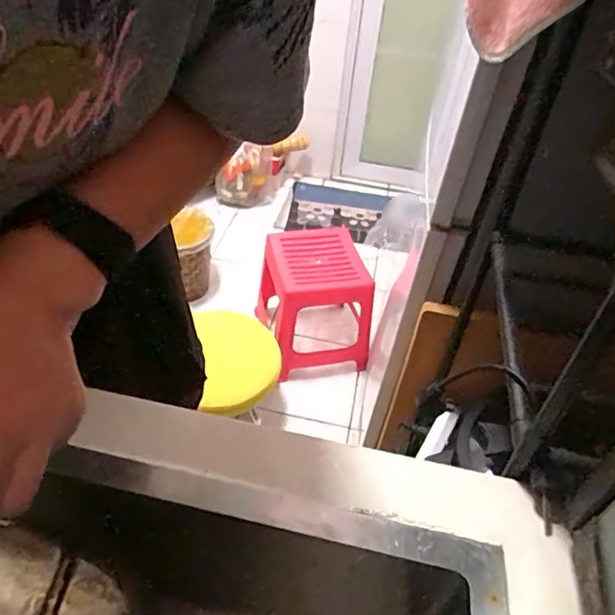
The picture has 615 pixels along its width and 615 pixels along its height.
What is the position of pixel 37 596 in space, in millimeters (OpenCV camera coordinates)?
(-142, 152, 266)

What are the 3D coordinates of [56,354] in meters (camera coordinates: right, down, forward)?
(-0.133, 0.025, 0.267)

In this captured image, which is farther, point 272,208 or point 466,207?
point 272,208

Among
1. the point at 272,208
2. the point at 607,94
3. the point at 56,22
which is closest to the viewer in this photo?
the point at 56,22

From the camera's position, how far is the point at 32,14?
18.2 cm

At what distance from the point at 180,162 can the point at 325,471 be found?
0.255m

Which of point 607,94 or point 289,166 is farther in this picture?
point 289,166

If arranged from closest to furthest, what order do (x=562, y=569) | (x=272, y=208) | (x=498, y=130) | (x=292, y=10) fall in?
(x=292, y=10)
(x=562, y=569)
(x=498, y=130)
(x=272, y=208)

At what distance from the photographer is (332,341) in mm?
1621

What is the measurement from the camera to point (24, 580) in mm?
270

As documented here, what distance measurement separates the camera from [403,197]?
216.1cm

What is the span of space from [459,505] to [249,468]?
0.541 feet

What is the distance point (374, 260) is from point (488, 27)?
5.106ft

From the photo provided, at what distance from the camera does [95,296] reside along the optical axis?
0.296 metres

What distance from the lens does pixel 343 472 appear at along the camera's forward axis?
0.402 metres

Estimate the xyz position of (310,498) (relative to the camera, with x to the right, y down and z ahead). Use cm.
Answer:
(0.2, 14.5, 38.3)

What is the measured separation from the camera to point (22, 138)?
0.214m

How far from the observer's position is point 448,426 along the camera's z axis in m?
0.777

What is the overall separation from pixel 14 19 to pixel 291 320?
3.881 feet

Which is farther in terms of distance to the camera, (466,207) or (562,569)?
(466,207)

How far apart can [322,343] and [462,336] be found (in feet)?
3.018

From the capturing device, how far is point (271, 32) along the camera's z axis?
26.7cm

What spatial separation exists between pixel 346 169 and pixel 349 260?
4.036 feet
